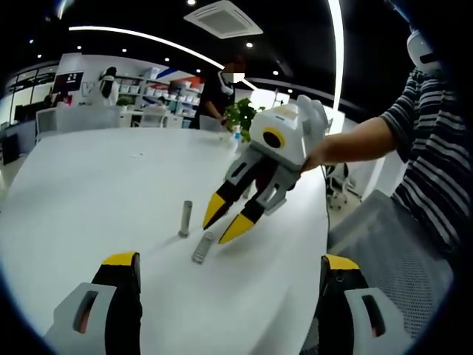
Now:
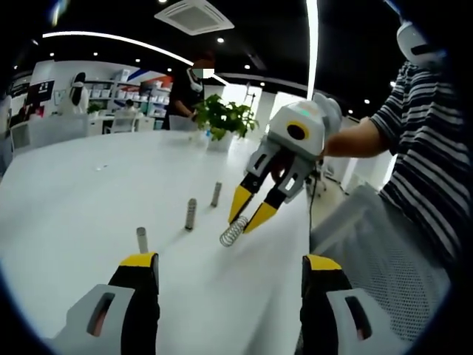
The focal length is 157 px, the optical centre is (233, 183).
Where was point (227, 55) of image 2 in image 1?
[255, 60]
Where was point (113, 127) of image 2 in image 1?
[142, 122]
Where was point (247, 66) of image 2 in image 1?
[275, 72]
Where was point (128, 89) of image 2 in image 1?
[157, 86]
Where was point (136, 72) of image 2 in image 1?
[165, 71]
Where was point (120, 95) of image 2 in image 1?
[149, 92]
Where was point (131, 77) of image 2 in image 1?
[161, 75]
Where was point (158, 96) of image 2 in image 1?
[187, 96]
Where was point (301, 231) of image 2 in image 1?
[319, 229]
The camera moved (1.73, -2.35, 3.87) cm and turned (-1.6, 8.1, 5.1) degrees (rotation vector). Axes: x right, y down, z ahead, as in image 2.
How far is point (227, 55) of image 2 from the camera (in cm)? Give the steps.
In image 1: (255, 60)
Lens distortion: too large to triangulate
Depth by eye ≈ 337.2 cm
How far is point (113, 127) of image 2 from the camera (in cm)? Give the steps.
In image 1: (142, 122)
Lens distortion: too large to triangulate
Depth by eye ≈ 195.8 cm
